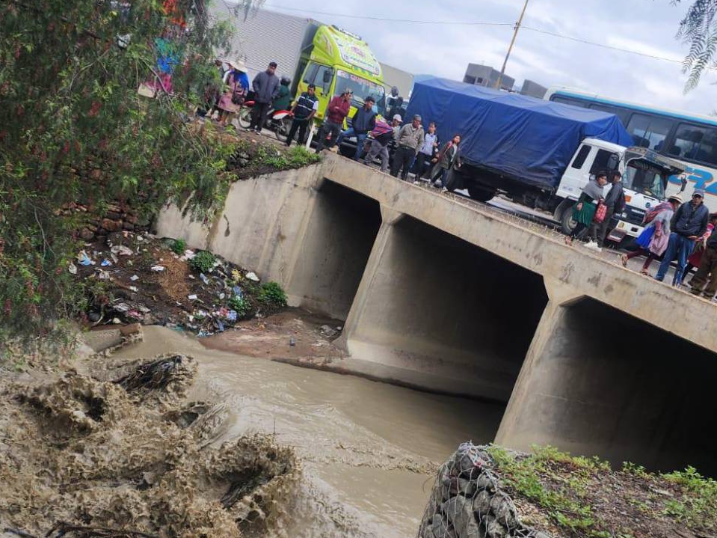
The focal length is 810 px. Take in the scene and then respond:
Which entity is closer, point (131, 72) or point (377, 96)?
point (131, 72)

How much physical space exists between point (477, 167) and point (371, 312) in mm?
6207

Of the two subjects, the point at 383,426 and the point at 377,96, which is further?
the point at 377,96

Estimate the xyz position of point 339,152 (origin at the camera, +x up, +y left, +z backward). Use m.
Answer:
(2.54, 0.42, -17.61)

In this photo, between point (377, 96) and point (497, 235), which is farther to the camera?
point (377, 96)

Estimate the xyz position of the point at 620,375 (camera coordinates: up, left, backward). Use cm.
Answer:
(-165, -406, -1241)

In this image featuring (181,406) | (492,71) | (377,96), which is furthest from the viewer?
(492,71)

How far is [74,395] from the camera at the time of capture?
34.0 feet

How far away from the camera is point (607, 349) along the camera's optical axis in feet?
40.0

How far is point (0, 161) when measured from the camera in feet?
20.8

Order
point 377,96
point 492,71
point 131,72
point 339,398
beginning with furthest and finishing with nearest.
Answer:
1. point 492,71
2. point 377,96
3. point 339,398
4. point 131,72

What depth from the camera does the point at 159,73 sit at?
6836 millimetres

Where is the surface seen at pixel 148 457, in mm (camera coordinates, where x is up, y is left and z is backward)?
(-2139, 2384, -9218)

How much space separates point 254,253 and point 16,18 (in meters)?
10.7

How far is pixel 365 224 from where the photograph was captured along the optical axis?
17876mm

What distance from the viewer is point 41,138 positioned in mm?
6127

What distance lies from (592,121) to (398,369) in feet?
24.3

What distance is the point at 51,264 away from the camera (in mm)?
6823

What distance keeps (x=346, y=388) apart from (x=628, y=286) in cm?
501

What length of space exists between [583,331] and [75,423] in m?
7.13

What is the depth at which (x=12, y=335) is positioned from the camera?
22.2 feet

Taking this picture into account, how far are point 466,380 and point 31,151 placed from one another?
10784 millimetres

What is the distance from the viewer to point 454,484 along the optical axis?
5.81 meters
